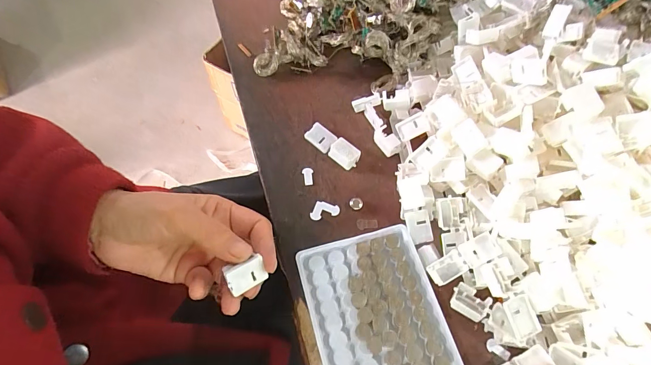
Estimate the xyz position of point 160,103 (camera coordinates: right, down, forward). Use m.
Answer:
(-0.586, -0.281, 1.253)

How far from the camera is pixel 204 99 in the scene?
1.267 meters

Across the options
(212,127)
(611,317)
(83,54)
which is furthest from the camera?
(83,54)

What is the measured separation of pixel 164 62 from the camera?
1.370m

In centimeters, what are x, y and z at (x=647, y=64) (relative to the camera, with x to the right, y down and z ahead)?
(22.9, -8.4, 24.7)

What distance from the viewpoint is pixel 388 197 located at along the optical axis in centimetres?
30.5

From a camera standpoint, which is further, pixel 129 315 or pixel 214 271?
pixel 129 315

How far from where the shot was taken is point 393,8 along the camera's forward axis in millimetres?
330

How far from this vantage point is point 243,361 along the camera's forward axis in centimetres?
36.3

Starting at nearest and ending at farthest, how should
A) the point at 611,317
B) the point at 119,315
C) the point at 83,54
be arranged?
the point at 611,317, the point at 119,315, the point at 83,54

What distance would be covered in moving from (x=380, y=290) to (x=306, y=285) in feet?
0.187

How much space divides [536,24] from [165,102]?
1.223 meters

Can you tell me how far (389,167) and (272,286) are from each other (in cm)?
18.8

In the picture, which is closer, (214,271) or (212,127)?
(214,271)

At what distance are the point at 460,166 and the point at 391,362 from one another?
0.519 feet

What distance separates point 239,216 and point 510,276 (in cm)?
20.8

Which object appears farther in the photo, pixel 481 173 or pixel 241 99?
pixel 241 99

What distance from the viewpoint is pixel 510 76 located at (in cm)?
29.1

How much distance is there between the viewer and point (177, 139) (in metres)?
1.192

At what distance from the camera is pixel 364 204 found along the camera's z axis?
0.997 feet

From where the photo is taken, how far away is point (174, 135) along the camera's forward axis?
119.7 cm

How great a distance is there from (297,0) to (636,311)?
396mm

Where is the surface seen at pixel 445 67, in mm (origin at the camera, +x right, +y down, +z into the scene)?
(117, -113, 344)
